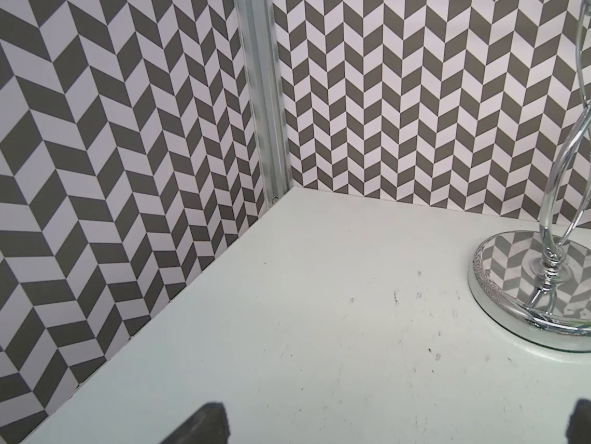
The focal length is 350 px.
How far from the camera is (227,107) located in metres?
0.461

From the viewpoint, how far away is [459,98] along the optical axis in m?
0.393

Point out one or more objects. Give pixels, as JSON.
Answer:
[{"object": "chrome wire stand", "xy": [552, 292]}]

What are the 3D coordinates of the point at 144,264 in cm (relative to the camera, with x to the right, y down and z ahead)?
(-13.8, 3.9, 38.2)

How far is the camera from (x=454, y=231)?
398mm

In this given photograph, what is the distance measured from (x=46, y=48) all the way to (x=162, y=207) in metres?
0.150

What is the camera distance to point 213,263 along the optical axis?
1.332ft

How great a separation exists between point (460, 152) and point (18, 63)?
0.415 metres

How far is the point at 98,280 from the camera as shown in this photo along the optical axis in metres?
0.344

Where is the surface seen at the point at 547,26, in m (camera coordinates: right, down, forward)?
(0.272, -0.201, 0.322)

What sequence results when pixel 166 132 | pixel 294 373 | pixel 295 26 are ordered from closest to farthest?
pixel 294 373 < pixel 166 132 < pixel 295 26

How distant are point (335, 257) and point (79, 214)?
0.730 ft

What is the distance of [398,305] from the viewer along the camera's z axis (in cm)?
31.2

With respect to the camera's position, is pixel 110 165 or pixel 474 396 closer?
pixel 474 396

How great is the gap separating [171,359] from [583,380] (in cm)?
31.7

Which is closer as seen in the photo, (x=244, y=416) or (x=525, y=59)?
(x=244, y=416)

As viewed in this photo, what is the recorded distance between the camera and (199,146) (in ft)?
1.407

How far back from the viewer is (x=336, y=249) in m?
0.395
